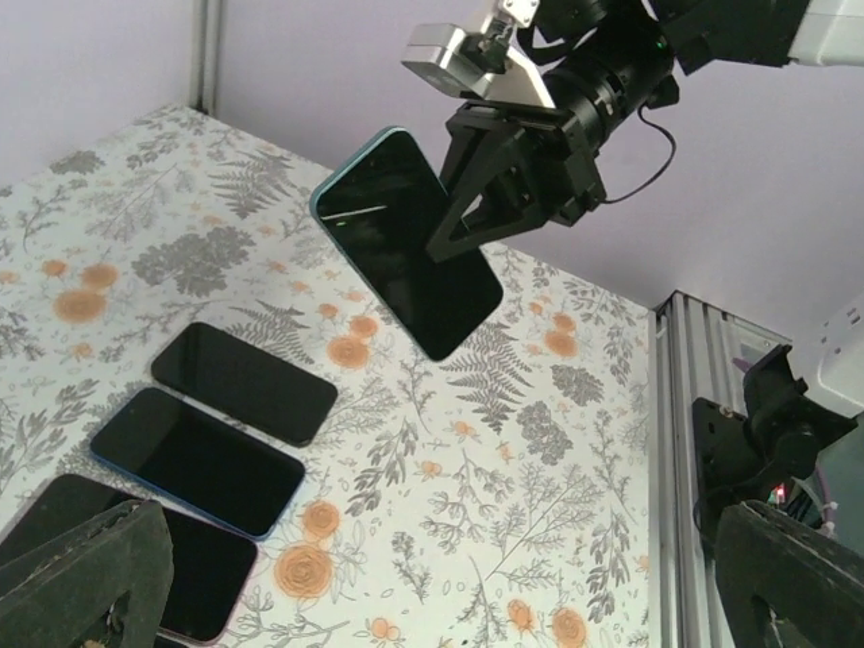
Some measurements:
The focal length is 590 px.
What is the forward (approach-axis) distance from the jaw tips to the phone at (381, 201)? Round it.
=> 0.24 m
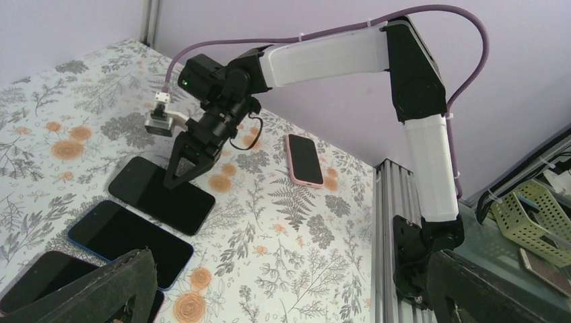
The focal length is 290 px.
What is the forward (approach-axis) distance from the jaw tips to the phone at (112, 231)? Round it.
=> 0.23 m
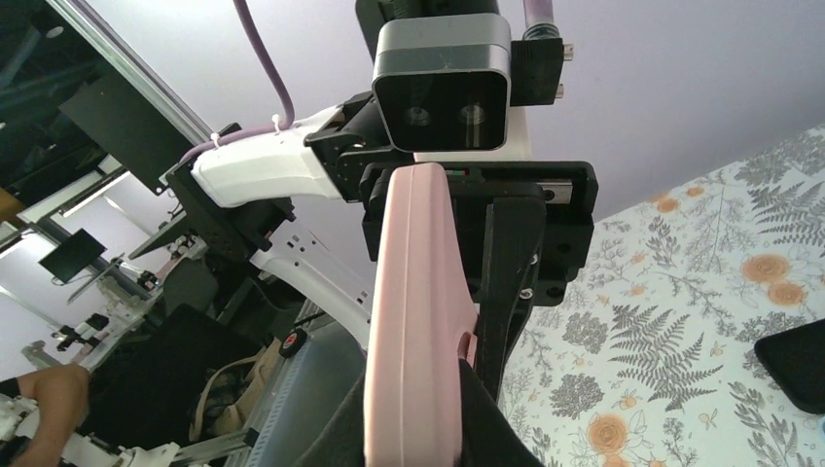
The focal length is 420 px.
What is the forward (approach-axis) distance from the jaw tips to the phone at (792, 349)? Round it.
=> 0.23 m
